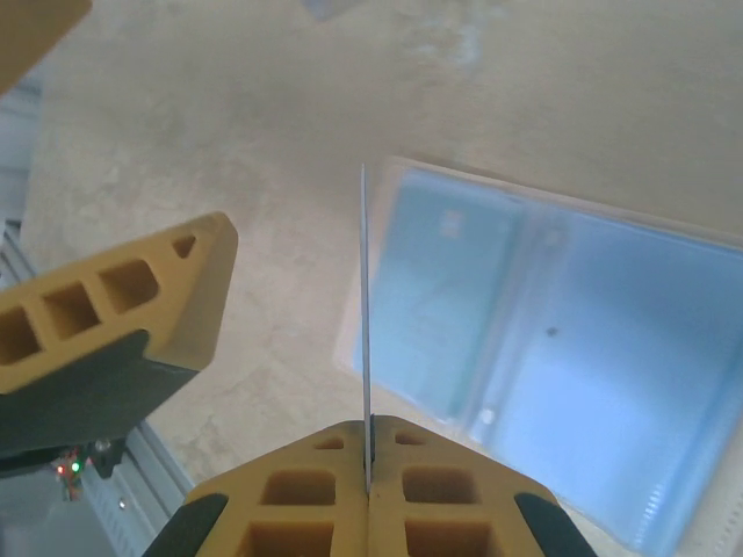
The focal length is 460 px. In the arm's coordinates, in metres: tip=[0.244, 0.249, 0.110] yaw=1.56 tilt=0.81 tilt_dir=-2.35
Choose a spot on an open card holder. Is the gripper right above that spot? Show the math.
Open card holder: pixel (581, 348)
Going straight down, the gripper lands at: (526, 379)
Offset right in the picture ≈ 0.019 m
Offset up in the picture ≈ 0.012 m
Picture right, in the arm's axes = (cos(yaw), sin(yaw)) = (cos(1.56), sin(1.56)) = (0.011, 1.000)
Picture up, in the arm's axes = (-sin(yaw), cos(yaw)) = (-1.000, 0.011)
Move = offset right × picture right + offset up × picture up = 0.019 × (0.011, 1.000) + 0.012 × (-1.000, 0.011) = (-0.012, 0.019) m
Target = tip + move = (0.244, 0.249) + (-0.012, 0.019) = (0.232, 0.268) m
Distance to move = √((-0.012)² + 0.019²) = 0.022 m
Lined up (within 0.02 m)? 0.022 ≥ 0.02, so no
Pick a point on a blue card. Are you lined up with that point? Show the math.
Blue card: pixel (446, 290)
Going straight down, the gripper lands at: (526, 379)
Offset right in the picture ≈ -0.033 m
Offset up in the picture ≈ 0.033 m
Picture right, in the arm's axes = (cos(yaw), sin(yaw)) = (cos(1.56), sin(1.56)) = (0.011, 1.000)
Picture up, in the arm's axes = (-sin(yaw), cos(yaw)) = (-1.000, 0.011)
Move = offset right × picture right + offset up × picture up = -0.033 × (0.011, 1.000) + 0.033 × (-1.000, 0.011) = (-0.033, -0.033) m
Target = tip + move = (0.244, 0.249) + (-0.033, -0.033) = (0.211, 0.216) m
Distance to move = √((-0.033)² + (-0.033)²) = 0.047 m
Lined up (within 0.02 m)? 0.047 ≥ 0.02, so no
